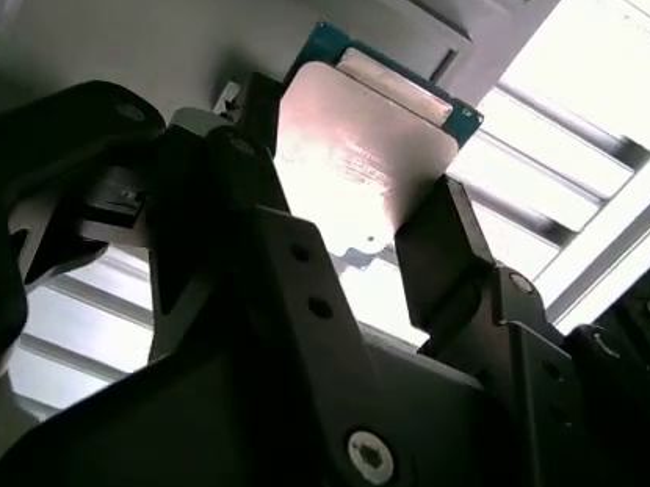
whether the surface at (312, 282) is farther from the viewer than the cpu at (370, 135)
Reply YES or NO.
NO.
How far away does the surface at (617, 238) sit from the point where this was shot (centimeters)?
Around 24.5 centimeters.
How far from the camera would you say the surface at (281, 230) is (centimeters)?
Around 9.0 centimeters.
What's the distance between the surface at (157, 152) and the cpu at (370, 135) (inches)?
Around 2.1 inches.
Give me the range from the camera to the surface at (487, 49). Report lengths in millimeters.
Around 193 millimeters.
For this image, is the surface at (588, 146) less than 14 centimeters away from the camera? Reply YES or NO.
NO.
